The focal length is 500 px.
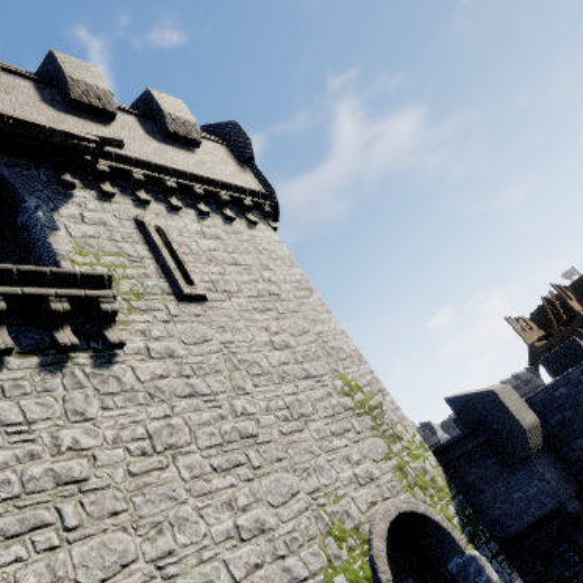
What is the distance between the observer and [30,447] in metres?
6.18

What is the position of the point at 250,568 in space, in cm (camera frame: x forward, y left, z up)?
(703, 62, -414)

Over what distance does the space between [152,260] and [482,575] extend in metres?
9.69

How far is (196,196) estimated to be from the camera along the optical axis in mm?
13981

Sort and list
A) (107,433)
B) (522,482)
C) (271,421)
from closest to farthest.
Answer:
(107,433), (271,421), (522,482)

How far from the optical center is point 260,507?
7.96 meters

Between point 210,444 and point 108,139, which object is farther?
point 108,139

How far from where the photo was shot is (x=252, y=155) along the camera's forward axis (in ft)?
57.3

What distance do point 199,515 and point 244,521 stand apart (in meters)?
0.83

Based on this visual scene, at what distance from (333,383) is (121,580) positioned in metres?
7.23

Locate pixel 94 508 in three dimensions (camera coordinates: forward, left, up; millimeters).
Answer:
(6148, 2629, -2893)

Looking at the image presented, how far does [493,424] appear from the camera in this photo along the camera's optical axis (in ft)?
43.2

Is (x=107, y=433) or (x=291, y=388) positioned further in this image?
(x=291, y=388)

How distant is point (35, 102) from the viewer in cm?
1170

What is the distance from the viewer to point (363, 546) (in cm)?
885

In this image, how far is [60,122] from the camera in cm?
1177

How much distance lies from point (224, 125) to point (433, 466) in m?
13.1

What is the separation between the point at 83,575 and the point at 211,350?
202 inches

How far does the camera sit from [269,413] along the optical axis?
9.81 meters

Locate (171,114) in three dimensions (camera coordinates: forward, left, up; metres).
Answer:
(15.08, 3.63, 5.12)

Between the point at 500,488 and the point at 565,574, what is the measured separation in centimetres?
239

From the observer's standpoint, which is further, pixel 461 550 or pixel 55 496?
pixel 461 550

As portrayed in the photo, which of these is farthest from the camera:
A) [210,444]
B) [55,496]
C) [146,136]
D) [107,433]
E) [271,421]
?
[146,136]
